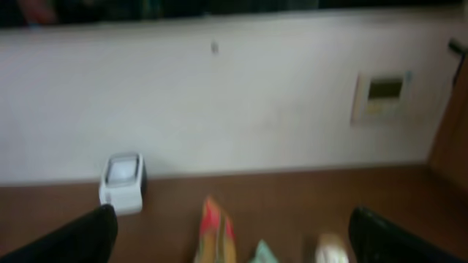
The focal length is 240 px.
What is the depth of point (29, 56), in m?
0.536
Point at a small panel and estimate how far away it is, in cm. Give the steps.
Pixel: (384, 92)
Opposite edges: (354, 98), (406, 96)
Size in pixels = √((406 - 354)² + (98 - 96)²) = 52 px
Physical size ≈ 12.8 cm
Depth = focal length × physical size / size in pixels = 240 × 12.8 / 52 = 59.1 cm
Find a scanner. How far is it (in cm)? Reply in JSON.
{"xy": [122, 182], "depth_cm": 54.2}
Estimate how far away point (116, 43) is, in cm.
52.7
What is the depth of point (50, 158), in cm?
64.6
